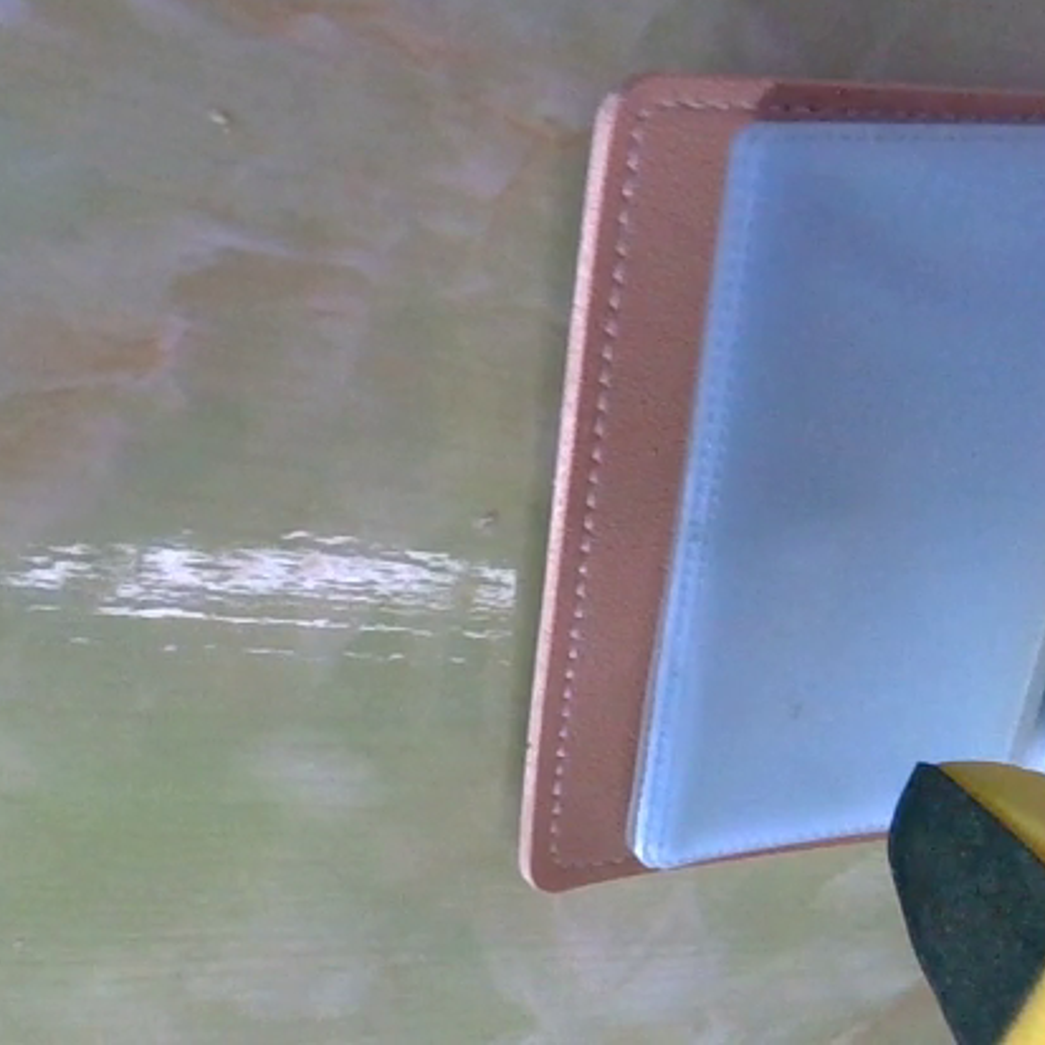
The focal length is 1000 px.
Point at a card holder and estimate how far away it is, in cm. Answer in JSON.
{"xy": [689, 153], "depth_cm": 10.5}
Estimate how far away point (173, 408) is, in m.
0.11
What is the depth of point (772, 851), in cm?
14.3
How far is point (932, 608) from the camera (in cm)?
12.7
